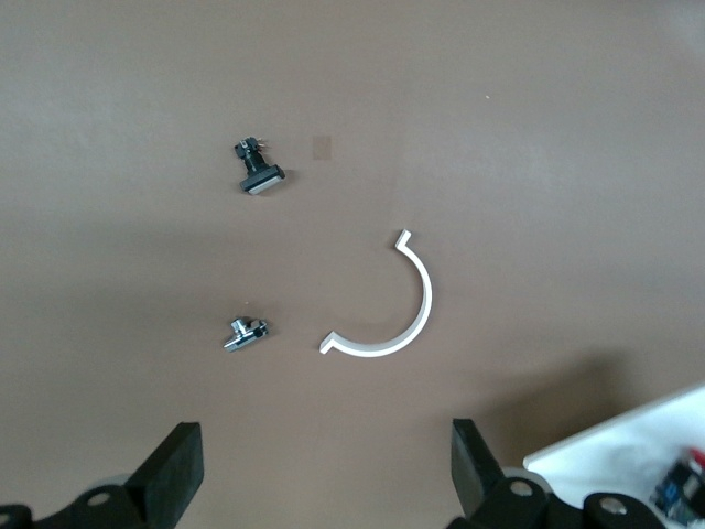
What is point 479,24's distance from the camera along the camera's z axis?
0.52 metres

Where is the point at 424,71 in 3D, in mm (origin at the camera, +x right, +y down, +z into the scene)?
(85, -245, 526)

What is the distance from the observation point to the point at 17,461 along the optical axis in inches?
23.60

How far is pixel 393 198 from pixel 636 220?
1.073 ft

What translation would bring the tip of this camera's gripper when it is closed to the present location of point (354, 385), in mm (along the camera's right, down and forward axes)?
(8, 99, 431)

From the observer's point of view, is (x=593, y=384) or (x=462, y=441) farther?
(x=593, y=384)

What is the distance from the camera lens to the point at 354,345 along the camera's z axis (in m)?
0.58

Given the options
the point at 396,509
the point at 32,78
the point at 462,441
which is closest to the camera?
the point at 462,441

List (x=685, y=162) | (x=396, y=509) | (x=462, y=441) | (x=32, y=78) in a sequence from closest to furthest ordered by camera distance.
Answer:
1. (x=462, y=441)
2. (x=32, y=78)
3. (x=685, y=162)
4. (x=396, y=509)

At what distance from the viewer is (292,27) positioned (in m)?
0.51

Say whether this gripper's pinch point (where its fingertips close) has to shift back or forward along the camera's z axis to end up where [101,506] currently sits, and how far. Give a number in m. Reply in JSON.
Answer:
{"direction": "back", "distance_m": 0.064}

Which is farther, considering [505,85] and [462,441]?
[505,85]

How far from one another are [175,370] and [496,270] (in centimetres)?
45.7

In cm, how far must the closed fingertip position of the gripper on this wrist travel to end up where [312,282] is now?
40.9

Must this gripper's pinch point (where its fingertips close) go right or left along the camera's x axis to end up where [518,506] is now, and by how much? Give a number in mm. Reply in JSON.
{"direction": "right", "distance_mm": 48}

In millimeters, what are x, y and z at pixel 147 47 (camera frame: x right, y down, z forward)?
(-253, -268, 512)

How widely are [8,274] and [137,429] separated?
0.875ft

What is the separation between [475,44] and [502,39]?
3.5cm

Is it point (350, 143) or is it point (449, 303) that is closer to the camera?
point (350, 143)

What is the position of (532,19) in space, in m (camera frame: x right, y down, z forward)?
(0.217, -0.307, 0.519)

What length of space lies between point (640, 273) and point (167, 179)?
640 mm

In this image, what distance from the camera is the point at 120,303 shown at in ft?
1.85

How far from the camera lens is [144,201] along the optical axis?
54.3 cm

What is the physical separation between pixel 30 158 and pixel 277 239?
0.32m

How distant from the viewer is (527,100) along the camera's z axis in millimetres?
536

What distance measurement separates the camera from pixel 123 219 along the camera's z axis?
0.55 meters

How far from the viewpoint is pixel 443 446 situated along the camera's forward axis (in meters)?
0.62
